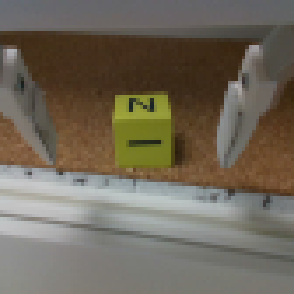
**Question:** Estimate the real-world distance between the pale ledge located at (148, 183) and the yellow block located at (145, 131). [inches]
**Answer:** 1.3

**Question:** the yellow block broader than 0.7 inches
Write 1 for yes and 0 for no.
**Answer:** 1

